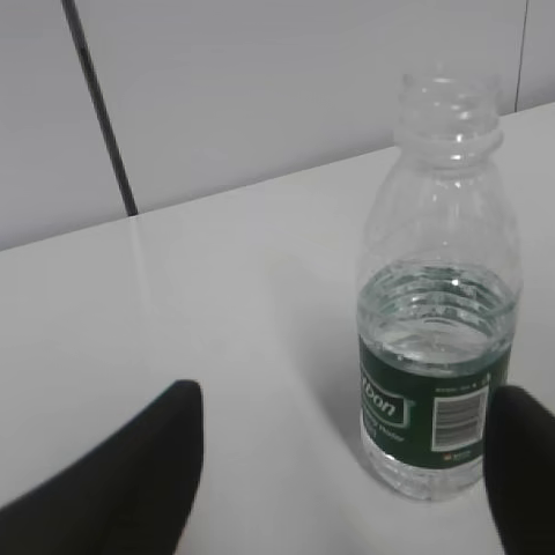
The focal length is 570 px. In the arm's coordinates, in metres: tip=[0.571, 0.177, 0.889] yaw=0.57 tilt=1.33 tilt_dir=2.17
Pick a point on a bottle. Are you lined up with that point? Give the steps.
Bottle: at (439, 266)
Where the gripper would land, going straight down: below the picture
Error right in the picture ≈ 0.030 m
Error up in the picture ≈ 0.080 m
Picture right, in the arm's axes = (cos(yaw), sin(yaw)) = (cos(0.57), sin(0.57)) = (0.842, 0.540)
Picture up, in the arm's axes = (-sin(yaw), cos(yaw)) = (-0.540, 0.842)
Move = error right * picture right + error up * picture up = 0.030 * (0.842, 0.540) + 0.080 * (-0.540, 0.842) = (-0.018, 0.084) m
Target = tip + move = (0.571, 0.177) + (-0.018, 0.084) = (0.553, 0.261) m
Length of the move = sqrt((-0.018)^2 + 0.084^2) = 0.086 m
Lined up (within 0.02 m)? 0.086 >= 0.02, so no
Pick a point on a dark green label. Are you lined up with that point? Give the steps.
Dark green label: at (427, 421)
Where the gripper would land, going straight down: below the picture
Error right in the picture ≈ 0.023 m
Error up in the picture ≈ 0.059 m
Picture right, in the arm's axes = (cos(yaw), sin(yaw)) = (cos(0.57), sin(0.57)) = (0.842, 0.540)
Picture up, in the arm's axes = (-sin(yaw), cos(yaw)) = (-0.540, 0.842)
Move = error right * picture right + error up * picture up = 0.023 * (0.842, 0.540) + 0.059 * (-0.540, 0.842) = (-0.012, 0.062) m
Target = tip + move = (0.571, 0.177) + (-0.012, 0.062) = (0.559, 0.239) m
Length of the move = sqrt((-0.012)^2 + 0.062^2) = 0.063 m
Lined up (within 0.02 m)? 0.063 >= 0.02, so no
